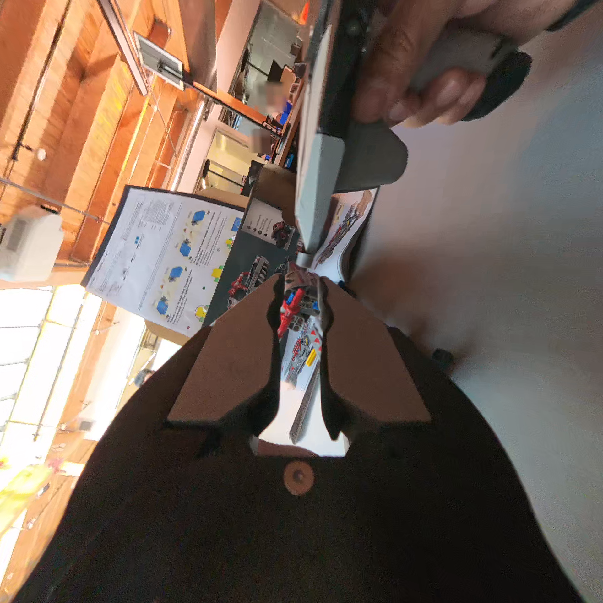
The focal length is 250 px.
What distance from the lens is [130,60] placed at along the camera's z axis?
3.63 meters

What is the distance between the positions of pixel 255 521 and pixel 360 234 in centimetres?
31.6

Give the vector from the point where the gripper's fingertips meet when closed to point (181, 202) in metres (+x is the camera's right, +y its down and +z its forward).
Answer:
(-0.271, -0.208, 0.418)

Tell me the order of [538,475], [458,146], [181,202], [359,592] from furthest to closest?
[181,202], [458,146], [538,475], [359,592]

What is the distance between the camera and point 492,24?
129 mm

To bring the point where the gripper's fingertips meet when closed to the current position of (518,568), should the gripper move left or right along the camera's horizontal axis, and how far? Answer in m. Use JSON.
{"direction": "right", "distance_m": 0.034}

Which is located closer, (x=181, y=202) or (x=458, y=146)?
(x=458, y=146)

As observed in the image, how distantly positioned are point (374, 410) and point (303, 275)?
15.9cm

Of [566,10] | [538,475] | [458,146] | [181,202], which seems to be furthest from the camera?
[181,202]

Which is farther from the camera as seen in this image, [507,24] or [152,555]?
[507,24]

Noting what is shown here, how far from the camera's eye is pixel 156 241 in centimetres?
57.2

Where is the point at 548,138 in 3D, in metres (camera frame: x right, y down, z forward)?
(0.142, -0.094, 0.145)

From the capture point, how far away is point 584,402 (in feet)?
0.32

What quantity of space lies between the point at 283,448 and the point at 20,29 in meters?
4.30

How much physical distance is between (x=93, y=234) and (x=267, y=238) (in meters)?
5.89

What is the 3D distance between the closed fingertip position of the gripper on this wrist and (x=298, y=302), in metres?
0.03

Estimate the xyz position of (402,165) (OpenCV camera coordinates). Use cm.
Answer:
(5.7, -7.8, 14.5)

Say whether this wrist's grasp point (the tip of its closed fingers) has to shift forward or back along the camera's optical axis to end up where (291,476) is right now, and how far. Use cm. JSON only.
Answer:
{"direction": "back", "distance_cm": 10.1}

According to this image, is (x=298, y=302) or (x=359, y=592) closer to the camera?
(x=359, y=592)

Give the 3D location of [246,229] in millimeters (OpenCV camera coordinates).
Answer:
(-84, -110, 387)

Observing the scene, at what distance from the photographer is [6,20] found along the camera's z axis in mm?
2321

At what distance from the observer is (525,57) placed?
0.14 meters

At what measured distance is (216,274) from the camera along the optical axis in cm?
52.8

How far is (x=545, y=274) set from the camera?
12.3 cm

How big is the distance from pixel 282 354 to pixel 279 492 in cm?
37.9

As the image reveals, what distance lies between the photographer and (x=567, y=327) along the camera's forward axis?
10.9 cm

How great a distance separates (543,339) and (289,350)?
317 millimetres
